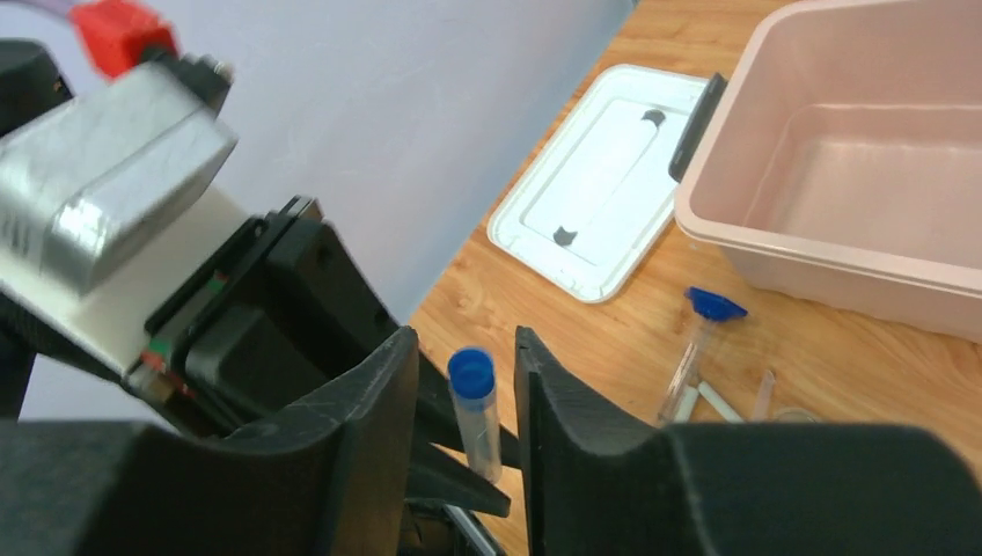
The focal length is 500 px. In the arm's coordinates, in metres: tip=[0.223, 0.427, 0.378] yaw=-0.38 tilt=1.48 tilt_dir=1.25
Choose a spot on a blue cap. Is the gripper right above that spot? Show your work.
Blue cap: at (471, 365)
Going straight down, the gripper lands at: (723, 506)
Offset right in the image ≈ 0.006 m, ignoring height (the point only appears left of the landing spot because of the viewpoint)
Offset up in the image ≈ -0.012 m, ignoring height (the point only appears above the landing spot because of the viewpoint)
Image right, in the arm's axes = (cos(yaw), sin(yaw)) = (cos(-0.38), sin(-0.38)) = (0.929, -0.371)
Image up, in the arm's axes = (-sin(yaw), cos(yaw)) = (0.371, 0.929)
Move = offset right × image right + offset up × image up = 0.006 × (0.929, -0.371) + (-0.012) × (0.371, 0.929) = (0.001, -0.013) m
Target = tip + move = (0.223, 0.427) + (0.001, -0.013) = (0.224, 0.414) m
Length of the move = √(0.001² + (-0.013)²) = 0.013 m
Lined up (within 0.02 m)? 0.013 < 0.02, so yes
